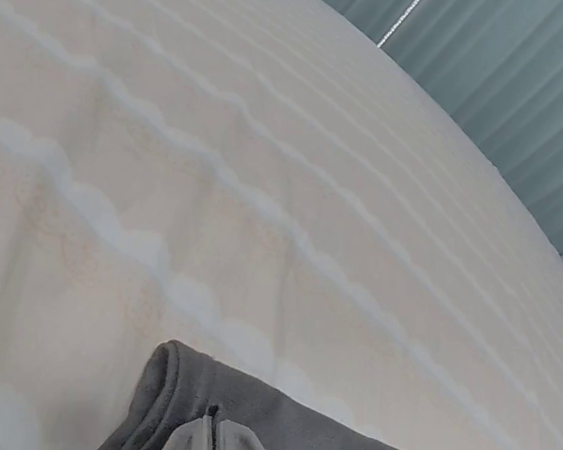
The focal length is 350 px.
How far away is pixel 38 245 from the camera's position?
0.104 metres

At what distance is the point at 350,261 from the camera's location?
221 millimetres

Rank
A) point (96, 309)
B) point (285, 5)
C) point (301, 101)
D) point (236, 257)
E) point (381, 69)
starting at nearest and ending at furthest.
point (96, 309) → point (236, 257) → point (301, 101) → point (285, 5) → point (381, 69)

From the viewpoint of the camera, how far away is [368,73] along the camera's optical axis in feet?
2.161

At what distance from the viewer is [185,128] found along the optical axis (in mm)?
199

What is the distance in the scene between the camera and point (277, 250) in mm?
183

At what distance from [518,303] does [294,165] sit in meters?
0.392

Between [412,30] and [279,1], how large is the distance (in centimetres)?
83.3

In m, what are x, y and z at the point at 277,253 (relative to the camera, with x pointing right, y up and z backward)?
(-0.002, -0.015, -0.182)

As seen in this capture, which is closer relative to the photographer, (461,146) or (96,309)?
(96,309)

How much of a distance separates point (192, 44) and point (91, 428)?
297 mm

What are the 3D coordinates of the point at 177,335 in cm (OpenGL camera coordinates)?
(-3.8, -4.1, -12.0)

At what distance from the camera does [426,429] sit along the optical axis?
0.176m

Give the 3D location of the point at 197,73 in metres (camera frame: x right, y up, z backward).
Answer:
(-0.061, 0.117, -0.252)

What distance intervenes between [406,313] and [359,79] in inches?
17.83

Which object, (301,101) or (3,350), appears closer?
(3,350)

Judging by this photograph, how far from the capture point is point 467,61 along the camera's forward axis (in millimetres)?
1246

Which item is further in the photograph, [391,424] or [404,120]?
[404,120]

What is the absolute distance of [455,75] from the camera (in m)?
1.284

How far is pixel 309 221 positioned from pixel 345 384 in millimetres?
99

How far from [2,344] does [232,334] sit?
0.280 feet

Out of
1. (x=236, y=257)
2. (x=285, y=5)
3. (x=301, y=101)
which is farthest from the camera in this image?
(x=285, y=5)

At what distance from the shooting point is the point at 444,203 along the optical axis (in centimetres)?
43.4
